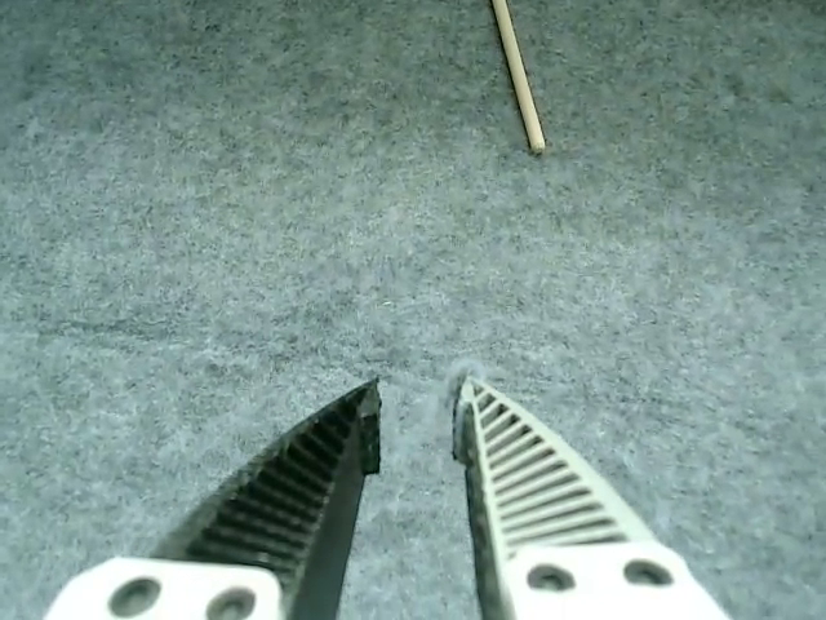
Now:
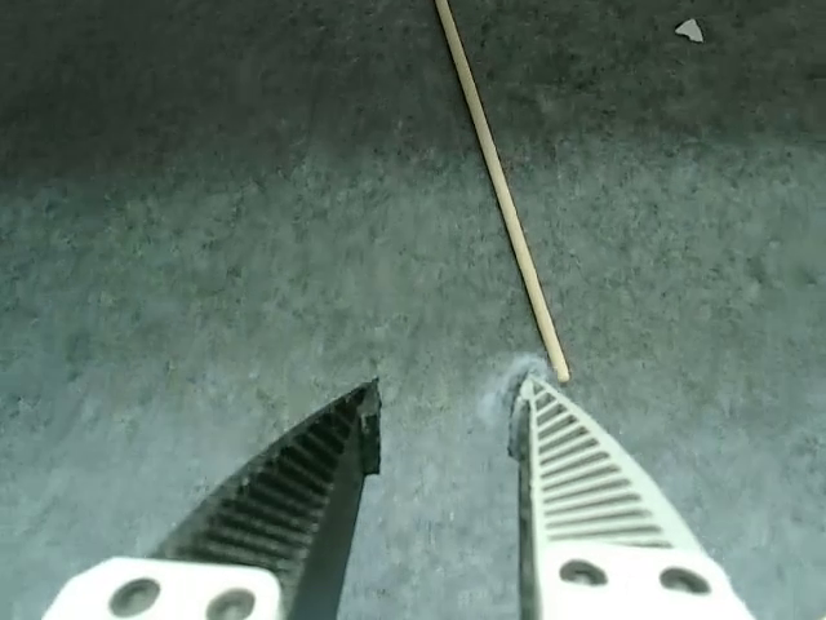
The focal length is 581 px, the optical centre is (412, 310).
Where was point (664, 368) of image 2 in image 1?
[638, 153]
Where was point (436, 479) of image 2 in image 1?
[395, 225]
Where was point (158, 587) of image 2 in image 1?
on the gripper
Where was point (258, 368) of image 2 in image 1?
[226, 110]
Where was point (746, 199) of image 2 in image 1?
[727, 28]
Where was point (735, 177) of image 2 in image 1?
[717, 10]
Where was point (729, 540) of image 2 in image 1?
[693, 309]
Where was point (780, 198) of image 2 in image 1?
[758, 31]
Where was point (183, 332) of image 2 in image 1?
[156, 72]
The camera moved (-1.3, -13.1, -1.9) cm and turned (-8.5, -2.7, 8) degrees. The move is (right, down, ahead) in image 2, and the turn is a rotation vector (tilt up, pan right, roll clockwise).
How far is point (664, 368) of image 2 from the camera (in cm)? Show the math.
Same point in image 1: (638, 153)
Lens distortion: small
With the camera's turn undone = (638, 153) rotated by (8.5, 2.7, -8) degrees = (652, 17)
Shift in y = 17 - 368 = -351 px
Pixels from centre = 17 - 310 = -293 px
Depth = (focal length * move down - pixels from centre * move ahead) / shift = (581 * (-13.1) - (-293) * (-1.9)) / (-351) = (-7611.1 - 556.7) / (-351) = -8167.8 / (-351) = 23.3 cm
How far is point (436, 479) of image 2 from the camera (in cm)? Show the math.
Same point in image 1: (395, 225)
Lens distortion: small
With the camera's turn undone = (395, 225) rotated by (8.5, 2.7, -8) degrees = (404, 136)
Shift in y = 136 - 479 = -343 px
Pixels from centre = 136 - 310 = -174 px
Depth = (focal length * move down - pixels from centre * move ahead) / shift = (581 * (-13.1) - (-174) * (-1.9)) / (-343) = (-7611.1 - 330.6) / (-343) = -7941.7 / (-343) = 23.2 cm
